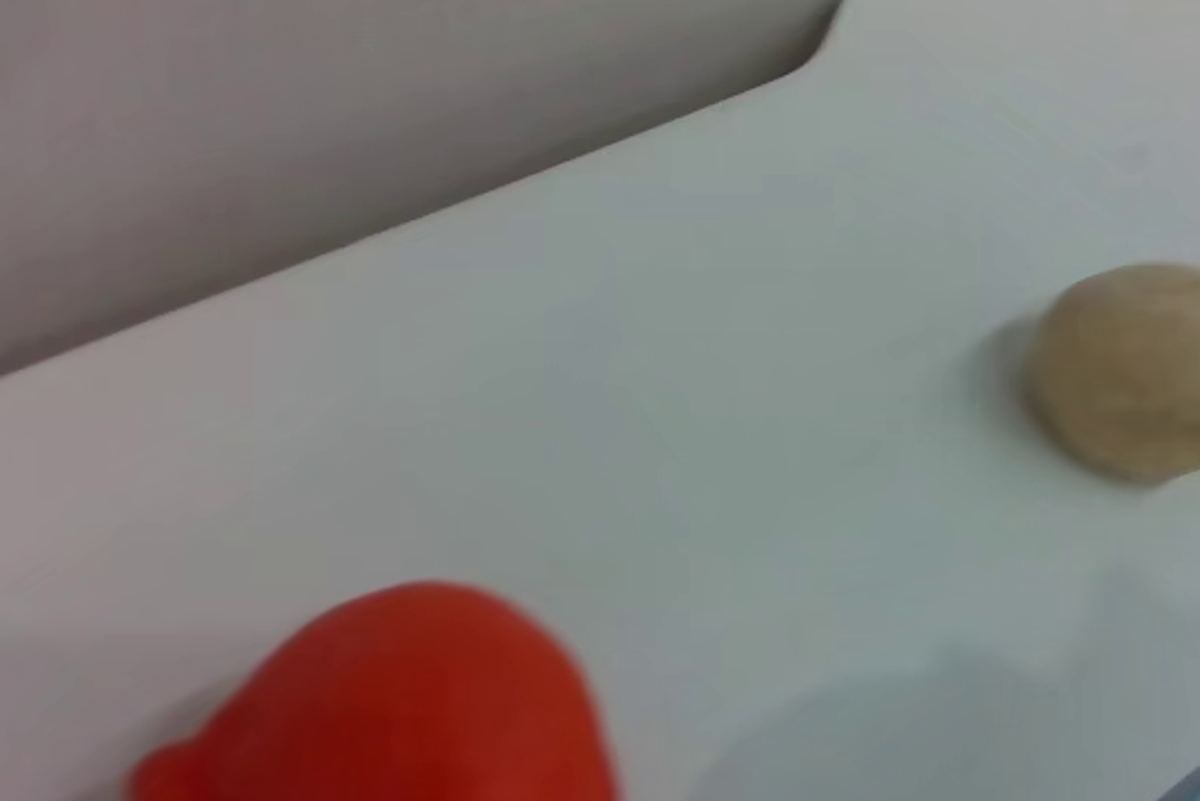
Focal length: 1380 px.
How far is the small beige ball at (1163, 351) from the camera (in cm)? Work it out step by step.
True size: about 5.6 cm
Edges: (1163, 264), (1163, 479)
Apparent size = 479 - 264 = 215 px
Distance = focal length * true size / apparent size = 1380 * 5.6 / 215 = 35.9 cm
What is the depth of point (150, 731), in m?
0.272
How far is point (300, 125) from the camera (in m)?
0.333
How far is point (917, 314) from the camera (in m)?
0.381
